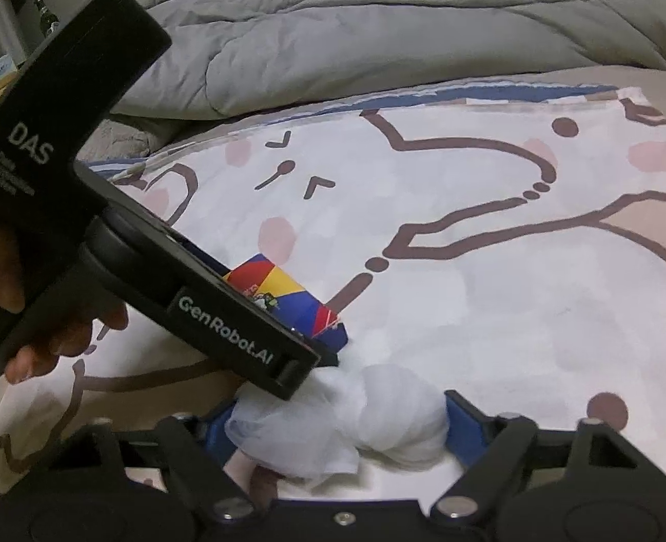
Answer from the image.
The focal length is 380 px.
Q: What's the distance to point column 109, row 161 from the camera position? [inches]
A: roughly 21.1in
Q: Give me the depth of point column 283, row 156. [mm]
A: roughly 327mm
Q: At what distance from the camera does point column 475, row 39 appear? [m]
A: roughly 0.413m
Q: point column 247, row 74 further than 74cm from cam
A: no
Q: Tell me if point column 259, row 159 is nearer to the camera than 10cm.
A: no
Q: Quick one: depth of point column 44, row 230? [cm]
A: roughly 9.2cm
